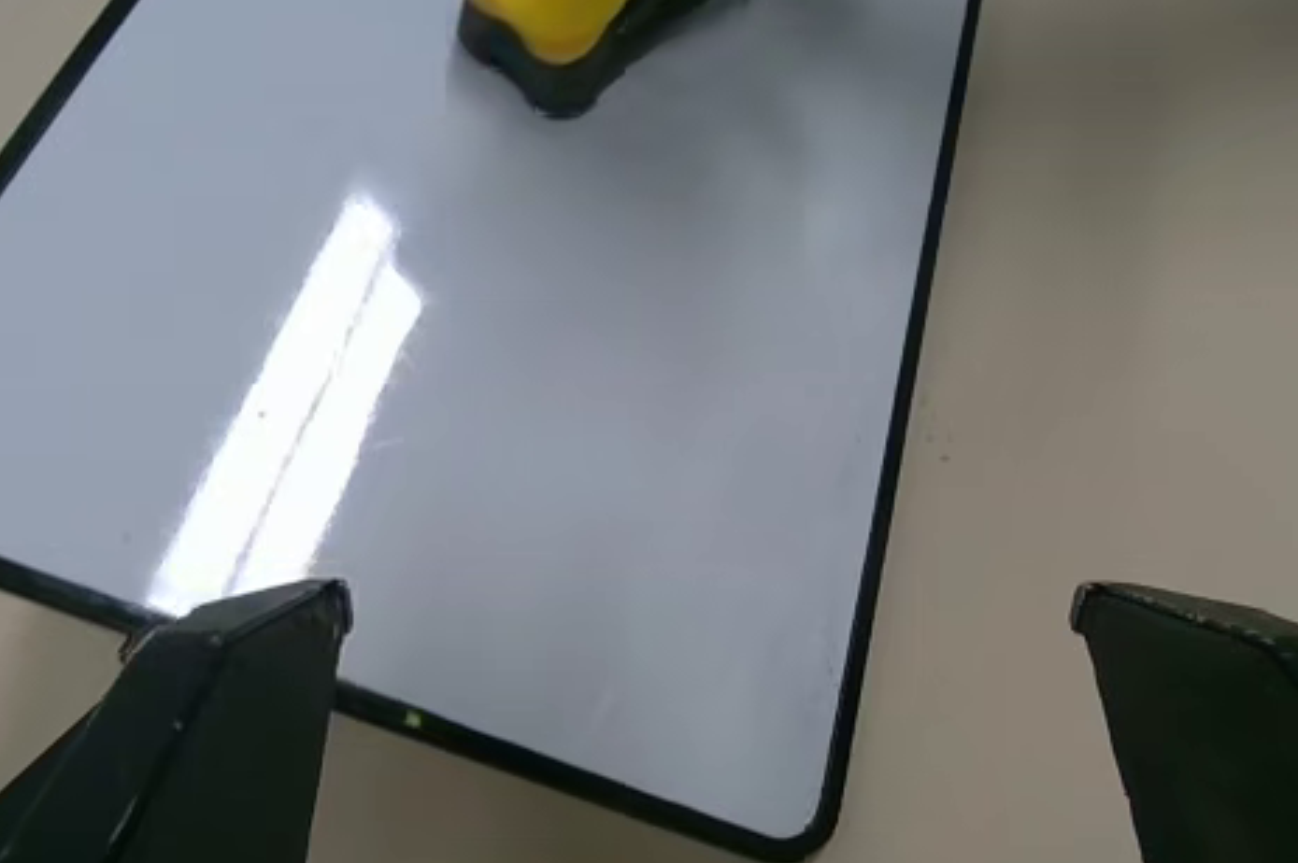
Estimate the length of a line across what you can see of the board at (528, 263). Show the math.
True size ≈ 15.8 cm
Endpoints: (45, 93), (909, 398)
Size in the image = sqrt((909 - 45)^2 + (398 - 93)^2) = 916 px
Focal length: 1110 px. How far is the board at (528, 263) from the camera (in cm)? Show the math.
Depth = focal length * true size / size in the image = 1110 * 15.8 / 916 = 19.1 cm
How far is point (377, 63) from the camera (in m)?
0.195
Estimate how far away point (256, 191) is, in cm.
17.6
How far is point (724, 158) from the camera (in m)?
0.221
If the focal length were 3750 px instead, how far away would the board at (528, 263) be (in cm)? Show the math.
Depth = focal length * true size / size in the image = 3750 * 15.8 / 916 = 64.7 cm
